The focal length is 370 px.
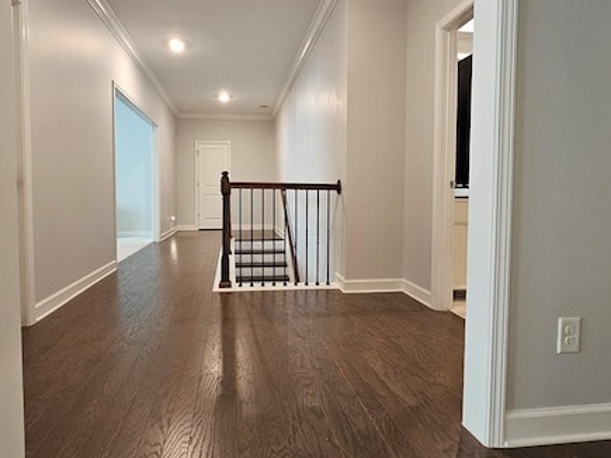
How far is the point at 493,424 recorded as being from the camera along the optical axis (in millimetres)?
1253

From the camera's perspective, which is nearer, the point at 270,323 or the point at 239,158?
the point at 270,323

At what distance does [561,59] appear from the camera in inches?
46.7

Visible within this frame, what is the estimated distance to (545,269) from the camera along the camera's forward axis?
1243mm

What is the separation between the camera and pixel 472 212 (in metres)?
1.28

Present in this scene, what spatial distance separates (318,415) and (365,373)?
41cm

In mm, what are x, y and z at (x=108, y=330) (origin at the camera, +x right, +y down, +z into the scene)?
(-1141, 581, 2108)

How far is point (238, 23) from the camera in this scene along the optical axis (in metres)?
3.70

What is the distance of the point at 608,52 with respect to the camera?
47.9 inches

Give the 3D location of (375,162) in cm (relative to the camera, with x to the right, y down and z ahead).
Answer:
(55, -55, 302)

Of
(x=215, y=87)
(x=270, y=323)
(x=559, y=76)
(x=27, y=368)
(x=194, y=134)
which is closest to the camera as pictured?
(x=559, y=76)

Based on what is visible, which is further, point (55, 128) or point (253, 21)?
point (253, 21)

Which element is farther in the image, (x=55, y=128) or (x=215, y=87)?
(x=215, y=87)

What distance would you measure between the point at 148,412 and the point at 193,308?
4.12 feet

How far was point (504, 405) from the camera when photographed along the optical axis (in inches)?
49.5

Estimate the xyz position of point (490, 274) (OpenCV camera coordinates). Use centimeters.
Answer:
(56, 13, 120)

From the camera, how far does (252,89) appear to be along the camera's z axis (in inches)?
244

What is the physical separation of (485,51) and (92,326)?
2.37 metres

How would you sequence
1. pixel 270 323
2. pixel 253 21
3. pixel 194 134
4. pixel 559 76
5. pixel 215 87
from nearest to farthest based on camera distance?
1. pixel 559 76
2. pixel 270 323
3. pixel 253 21
4. pixel 215 87
5. pixel 194 134

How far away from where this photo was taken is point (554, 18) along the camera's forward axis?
3.85 feet

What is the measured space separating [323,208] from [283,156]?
3066 millimetres

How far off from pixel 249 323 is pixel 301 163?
3020 millimetres

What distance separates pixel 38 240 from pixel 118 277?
50.6 inches
